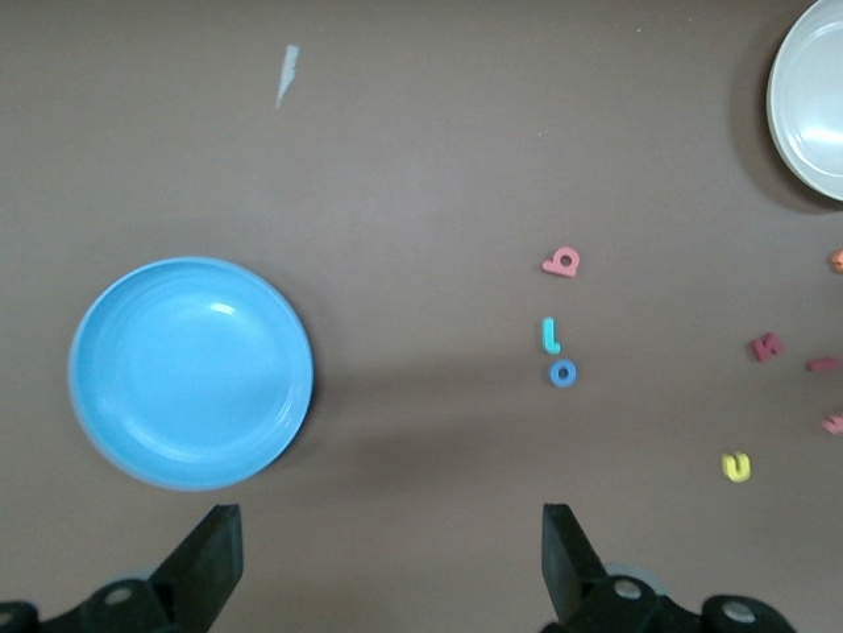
Q: What would you say the width of the blue plate near column 191, row 379 is in inches?
A: Roughly 7.9 inches
Q: What distance is the blue plate near column 191, row 379 from the camera at in inches?
A: Roughly 17.6 inches
